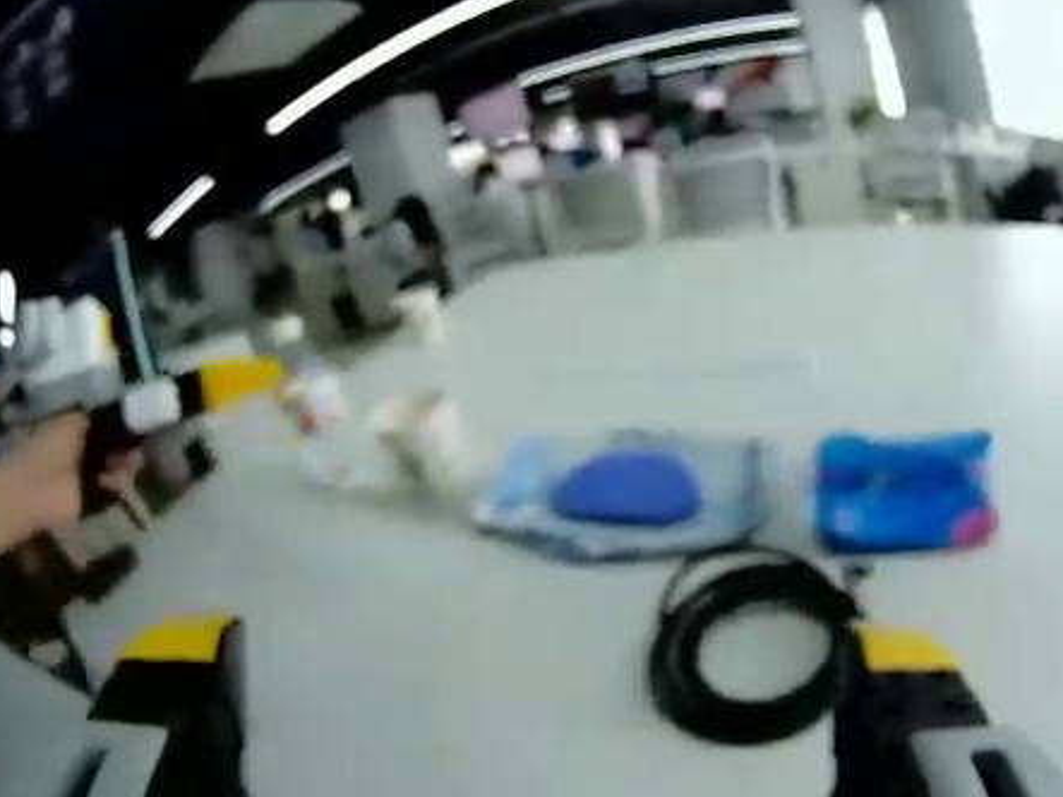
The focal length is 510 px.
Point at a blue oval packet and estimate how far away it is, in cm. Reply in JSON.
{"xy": [625, 490], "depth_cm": 35.3}
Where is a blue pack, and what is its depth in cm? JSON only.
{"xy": [905, 490], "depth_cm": 25.3}
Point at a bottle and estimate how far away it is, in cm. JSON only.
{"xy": [317, 418], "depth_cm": 46.1}
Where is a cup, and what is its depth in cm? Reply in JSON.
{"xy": [425, 438], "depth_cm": 39.7}
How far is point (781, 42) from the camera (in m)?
3.964
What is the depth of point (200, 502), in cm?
57.1
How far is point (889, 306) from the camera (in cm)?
50.3
